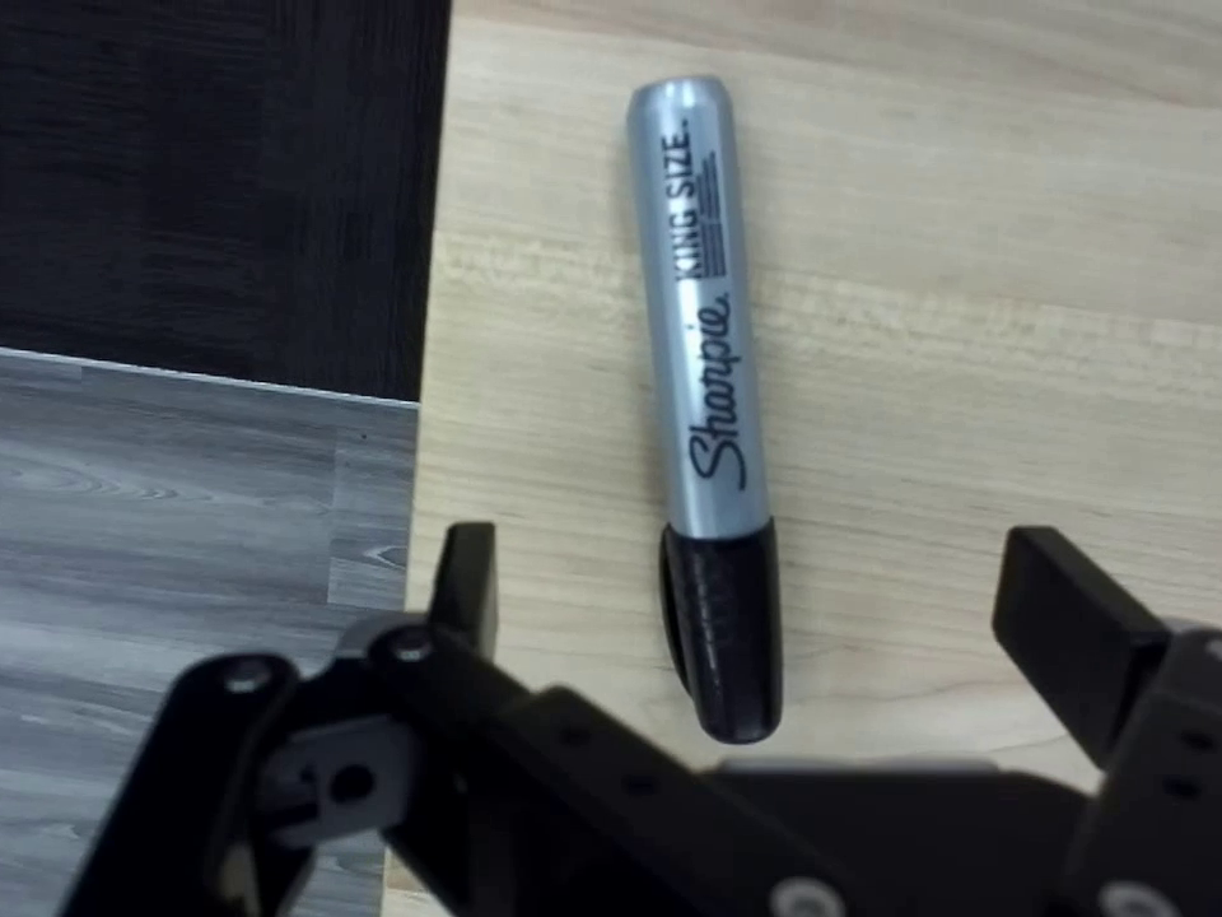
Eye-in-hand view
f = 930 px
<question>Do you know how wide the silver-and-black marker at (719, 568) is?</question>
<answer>2.0 cm</answer>
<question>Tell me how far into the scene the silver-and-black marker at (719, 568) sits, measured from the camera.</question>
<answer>Estimated at 19.4 cm.</answer>
